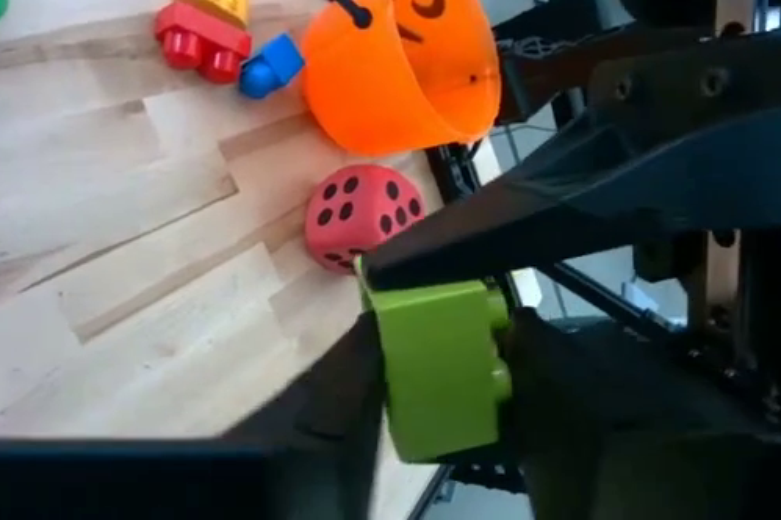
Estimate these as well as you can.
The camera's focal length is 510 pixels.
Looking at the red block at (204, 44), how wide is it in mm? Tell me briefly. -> Close to 42 millimetres.
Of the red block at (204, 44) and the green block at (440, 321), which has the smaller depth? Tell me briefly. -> Going with the green block.
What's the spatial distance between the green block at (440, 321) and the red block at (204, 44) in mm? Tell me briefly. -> My estimate is 360 millimetres.
